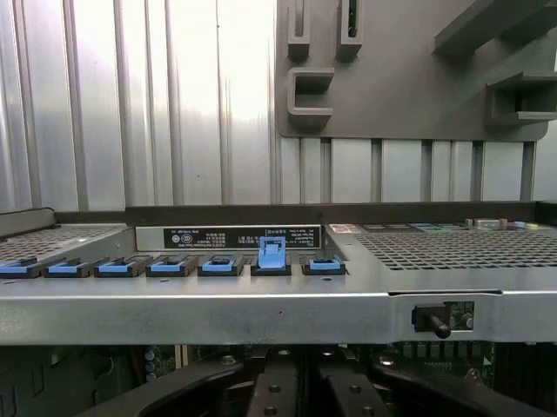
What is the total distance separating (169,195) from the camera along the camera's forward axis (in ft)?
0.89

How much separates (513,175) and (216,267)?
0.834 feet

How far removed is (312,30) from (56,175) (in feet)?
0.75

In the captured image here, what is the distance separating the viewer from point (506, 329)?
0.11m

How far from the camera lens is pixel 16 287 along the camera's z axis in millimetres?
119

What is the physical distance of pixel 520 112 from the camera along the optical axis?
0.22 meters

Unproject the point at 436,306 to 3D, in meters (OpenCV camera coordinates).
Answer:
(0.050, 0.029, 0.107)

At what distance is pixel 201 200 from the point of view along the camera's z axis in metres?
0.27

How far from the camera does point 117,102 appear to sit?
0.873ft

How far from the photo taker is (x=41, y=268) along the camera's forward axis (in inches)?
5.32

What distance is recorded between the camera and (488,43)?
252mm

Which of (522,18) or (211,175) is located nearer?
(522,18)

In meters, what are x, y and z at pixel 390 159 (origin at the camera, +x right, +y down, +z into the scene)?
(0.088, -0.042, 0.267)

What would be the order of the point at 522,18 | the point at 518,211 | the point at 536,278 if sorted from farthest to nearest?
the point at 518,211 > the point at 522,18 > the point at 536,278

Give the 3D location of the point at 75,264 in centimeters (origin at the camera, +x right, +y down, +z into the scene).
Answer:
(-8.2, 2.1, 13.8)

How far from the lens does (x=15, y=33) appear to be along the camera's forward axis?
262 mm

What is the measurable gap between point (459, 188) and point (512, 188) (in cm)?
4.1

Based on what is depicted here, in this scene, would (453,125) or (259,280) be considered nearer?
(259,280)

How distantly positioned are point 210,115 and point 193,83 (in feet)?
0.09

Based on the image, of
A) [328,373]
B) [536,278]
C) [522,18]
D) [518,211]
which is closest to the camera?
[328,373]

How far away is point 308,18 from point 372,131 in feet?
0.30

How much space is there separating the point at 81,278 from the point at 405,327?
117 millimetres

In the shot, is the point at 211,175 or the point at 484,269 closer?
the point at 484,269
